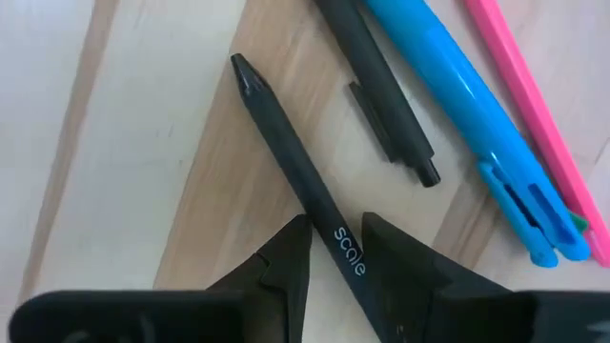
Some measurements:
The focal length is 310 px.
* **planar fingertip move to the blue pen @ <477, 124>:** Right by 3.9 cm; up by 3.8 cm.
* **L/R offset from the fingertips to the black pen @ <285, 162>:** Left by 1.6 cm.
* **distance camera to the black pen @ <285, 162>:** 9.2 cm.
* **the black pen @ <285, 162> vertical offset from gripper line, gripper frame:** Up by 2.7 cm.
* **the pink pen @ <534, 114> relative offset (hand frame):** Right by 6.0 cm; up by 4.0 cm; back by 0.1 cm.
